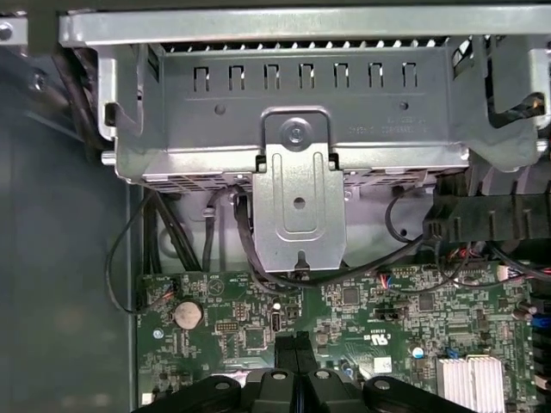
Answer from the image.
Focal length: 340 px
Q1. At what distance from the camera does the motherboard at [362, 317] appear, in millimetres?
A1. 259

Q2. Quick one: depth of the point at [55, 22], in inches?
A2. 4.5

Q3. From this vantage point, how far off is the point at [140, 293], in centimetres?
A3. 25.5

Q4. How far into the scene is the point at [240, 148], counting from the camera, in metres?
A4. 0.182

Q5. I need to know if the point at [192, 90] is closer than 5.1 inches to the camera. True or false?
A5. False

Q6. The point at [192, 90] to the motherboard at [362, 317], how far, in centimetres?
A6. 19.9

